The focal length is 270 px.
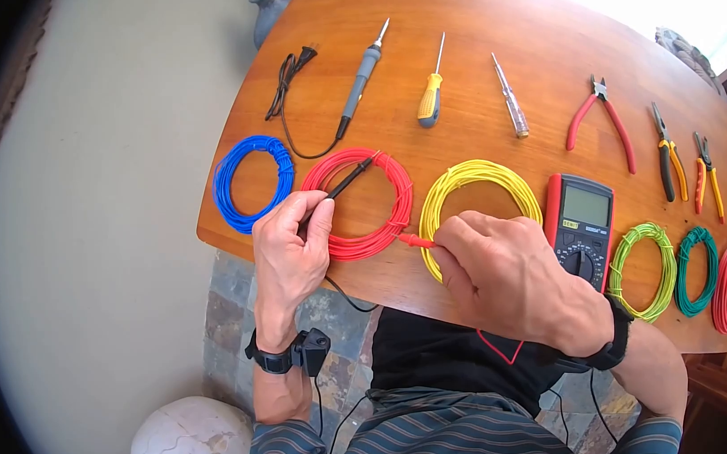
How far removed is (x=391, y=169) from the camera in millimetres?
298

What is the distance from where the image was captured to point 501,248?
15.9cm

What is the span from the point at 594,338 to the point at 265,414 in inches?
14.84

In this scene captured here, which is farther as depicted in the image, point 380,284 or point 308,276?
point 380,284

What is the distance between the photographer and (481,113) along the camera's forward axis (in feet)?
0.96

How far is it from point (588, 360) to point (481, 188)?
0.21 metres

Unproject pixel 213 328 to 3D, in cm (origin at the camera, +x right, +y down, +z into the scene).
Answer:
(-81.8, 53.3, 123.7)

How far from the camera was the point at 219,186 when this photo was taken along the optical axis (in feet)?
1.22

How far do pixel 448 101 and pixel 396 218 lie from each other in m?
0.16

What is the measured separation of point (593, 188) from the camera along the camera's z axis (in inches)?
8.53

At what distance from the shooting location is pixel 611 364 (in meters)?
0.13

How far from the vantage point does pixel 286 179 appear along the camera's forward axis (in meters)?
0.34

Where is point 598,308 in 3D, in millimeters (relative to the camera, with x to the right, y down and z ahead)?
(183, 64, 148)

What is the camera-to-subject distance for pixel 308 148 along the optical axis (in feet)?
1.14

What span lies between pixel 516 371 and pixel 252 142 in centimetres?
57.6

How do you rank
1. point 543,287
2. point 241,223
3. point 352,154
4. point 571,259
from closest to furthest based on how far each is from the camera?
point 543,287, point 571,259, point 352,154, point 241,223

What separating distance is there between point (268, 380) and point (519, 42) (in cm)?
57.3

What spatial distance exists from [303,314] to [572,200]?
107.9 centimetres

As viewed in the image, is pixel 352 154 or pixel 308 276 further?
pixel 352 154

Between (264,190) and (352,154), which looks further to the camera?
(264,190)

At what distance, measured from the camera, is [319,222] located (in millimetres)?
279

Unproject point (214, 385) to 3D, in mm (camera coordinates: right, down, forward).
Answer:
(-886, 894, 1205)

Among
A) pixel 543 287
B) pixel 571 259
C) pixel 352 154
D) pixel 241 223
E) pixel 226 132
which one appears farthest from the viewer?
pixel 226 132
